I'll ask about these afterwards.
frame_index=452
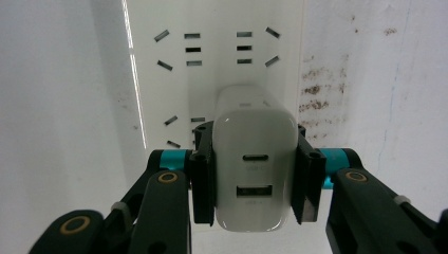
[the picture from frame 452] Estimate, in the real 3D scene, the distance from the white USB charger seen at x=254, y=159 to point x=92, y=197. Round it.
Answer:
approx 14 centimeters
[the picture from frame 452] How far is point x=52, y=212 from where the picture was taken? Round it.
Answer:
Around 17 centimeters.
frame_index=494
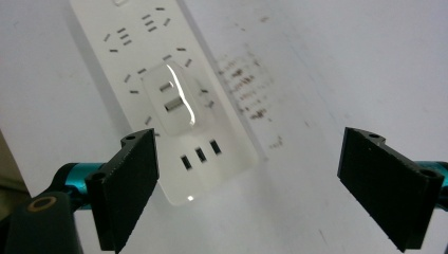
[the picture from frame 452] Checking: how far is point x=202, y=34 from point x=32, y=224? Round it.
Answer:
The distance is about 18 centimeters.
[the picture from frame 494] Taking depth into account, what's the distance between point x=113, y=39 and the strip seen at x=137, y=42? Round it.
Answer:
It comes to 2 centimeters.
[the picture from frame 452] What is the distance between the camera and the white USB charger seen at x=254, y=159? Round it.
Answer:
That's 8 centimeters.
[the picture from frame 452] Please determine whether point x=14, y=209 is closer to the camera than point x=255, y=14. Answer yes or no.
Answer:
No
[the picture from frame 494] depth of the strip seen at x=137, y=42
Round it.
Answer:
Somewhere near 20 centimeters.
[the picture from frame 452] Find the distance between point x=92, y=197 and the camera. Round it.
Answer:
Roughly 16 centimeters from the viewpoint.
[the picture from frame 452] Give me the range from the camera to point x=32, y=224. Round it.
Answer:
Estimated at 17 centimeters.
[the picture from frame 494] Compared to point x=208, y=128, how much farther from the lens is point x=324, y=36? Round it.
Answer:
It's 3 centimeters deeper.
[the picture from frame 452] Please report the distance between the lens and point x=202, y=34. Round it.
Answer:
Approximately 11 centimeters.
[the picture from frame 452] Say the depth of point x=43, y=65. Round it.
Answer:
It's roughly 13 centimeters from the lens.
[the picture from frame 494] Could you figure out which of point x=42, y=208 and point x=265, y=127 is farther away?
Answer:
I'd go with point x=265, y=127.
